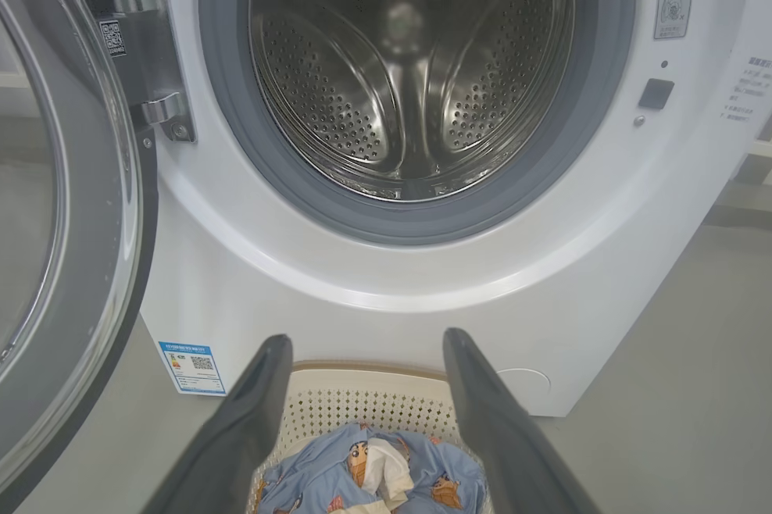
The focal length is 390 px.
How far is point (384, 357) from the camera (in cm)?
48.0
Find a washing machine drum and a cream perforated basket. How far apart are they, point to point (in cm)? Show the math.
Washing machine drum: pixel (414, 108), depth ~ 34.3 cm
Cream perforated basket: pixel (341, 395), depth ~ 49.0 cm
Gap in the image plane ~ 31.2 cm
Depth gap = 49.0 - 34.3 = 14.7 cm
Distance = sqrt(gap in the image plane**2 + depth gap**2) = sqrt(31.2**2 + 14.7**2) = 34.5 cm
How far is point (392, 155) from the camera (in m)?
0.37
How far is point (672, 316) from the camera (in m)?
0.79
